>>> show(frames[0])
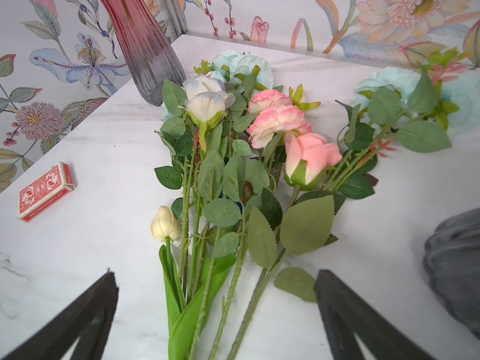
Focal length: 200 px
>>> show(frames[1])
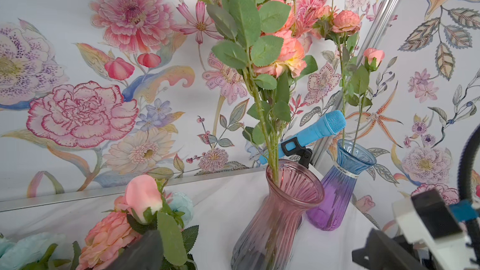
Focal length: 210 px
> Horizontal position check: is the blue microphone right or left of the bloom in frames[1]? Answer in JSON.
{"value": "right"}
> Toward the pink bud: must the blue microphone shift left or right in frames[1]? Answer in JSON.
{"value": "left"}
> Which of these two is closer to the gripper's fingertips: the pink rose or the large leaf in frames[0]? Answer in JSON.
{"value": "large leaf"}
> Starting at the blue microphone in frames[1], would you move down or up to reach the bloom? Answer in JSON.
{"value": "up"}
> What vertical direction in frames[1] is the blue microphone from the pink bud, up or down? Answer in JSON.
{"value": "down"}
